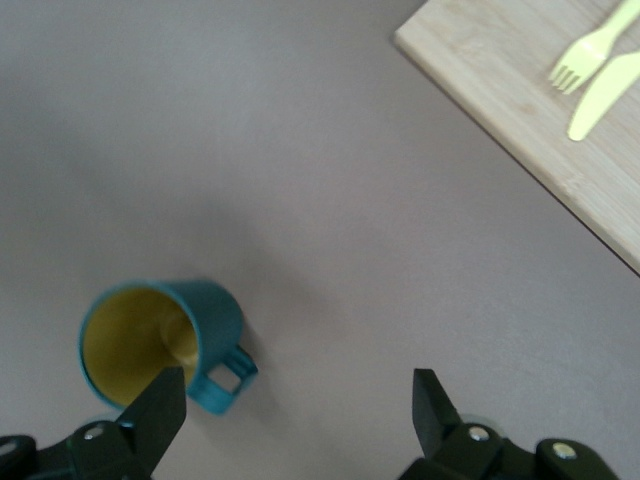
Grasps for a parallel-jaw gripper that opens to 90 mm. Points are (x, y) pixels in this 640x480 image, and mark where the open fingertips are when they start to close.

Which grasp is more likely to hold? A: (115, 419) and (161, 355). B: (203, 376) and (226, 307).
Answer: A

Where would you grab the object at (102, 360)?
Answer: [[129, 278], [129, 402]]

